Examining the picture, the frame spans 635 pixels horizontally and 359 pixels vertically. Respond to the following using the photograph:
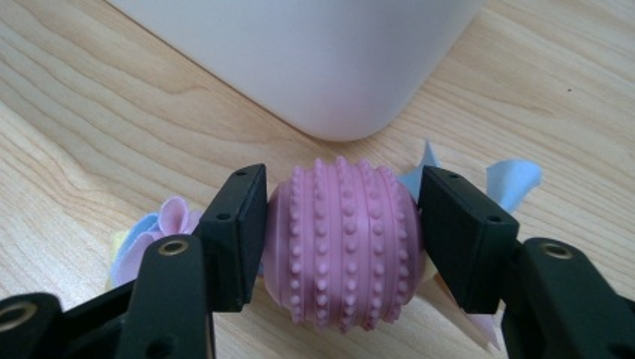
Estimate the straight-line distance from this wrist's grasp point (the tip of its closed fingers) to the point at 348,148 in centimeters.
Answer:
5.4

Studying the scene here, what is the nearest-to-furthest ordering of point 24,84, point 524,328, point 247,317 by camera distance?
point 524,328 → point 247,317 → point 24,84

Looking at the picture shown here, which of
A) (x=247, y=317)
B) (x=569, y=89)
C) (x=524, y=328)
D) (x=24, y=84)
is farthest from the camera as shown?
(x=569, y=89)

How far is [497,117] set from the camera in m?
0.176

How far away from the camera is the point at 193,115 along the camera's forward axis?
0.531ft

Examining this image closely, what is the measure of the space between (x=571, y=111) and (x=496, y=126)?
49 mm

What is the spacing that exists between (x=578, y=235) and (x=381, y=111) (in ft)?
0.371

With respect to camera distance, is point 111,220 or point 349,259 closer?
point 349,259

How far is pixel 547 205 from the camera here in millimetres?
158

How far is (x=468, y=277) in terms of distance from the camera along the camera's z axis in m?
0.071

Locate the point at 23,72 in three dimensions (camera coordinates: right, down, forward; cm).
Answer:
(-14.9, -5.4, 16.5)

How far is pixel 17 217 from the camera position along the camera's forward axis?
0.138 m

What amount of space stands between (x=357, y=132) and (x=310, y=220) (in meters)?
0.072

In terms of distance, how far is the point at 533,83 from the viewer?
0.187m

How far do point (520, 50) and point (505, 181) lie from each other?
5.52 inches

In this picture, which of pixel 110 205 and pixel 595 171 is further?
pixel 595 171

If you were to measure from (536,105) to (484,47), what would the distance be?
0.046 m

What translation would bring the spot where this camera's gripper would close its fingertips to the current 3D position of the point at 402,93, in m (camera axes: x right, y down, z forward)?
(0.027, -0.042, 0.023)

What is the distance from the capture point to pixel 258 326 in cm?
12.9

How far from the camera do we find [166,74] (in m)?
0.170

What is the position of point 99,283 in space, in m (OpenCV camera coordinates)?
(-0.088, 0.042, 0.130)

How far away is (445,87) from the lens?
18.1 cm

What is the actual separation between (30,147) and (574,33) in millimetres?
311

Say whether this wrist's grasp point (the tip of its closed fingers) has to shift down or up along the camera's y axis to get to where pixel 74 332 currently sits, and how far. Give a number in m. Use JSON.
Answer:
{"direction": "down", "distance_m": 0.022}

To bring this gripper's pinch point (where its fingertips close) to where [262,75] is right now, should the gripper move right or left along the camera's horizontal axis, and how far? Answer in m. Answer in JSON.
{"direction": "left", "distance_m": 0.031}

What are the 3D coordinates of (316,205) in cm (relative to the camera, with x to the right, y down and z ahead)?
(0.0, 0.7, 8.2)
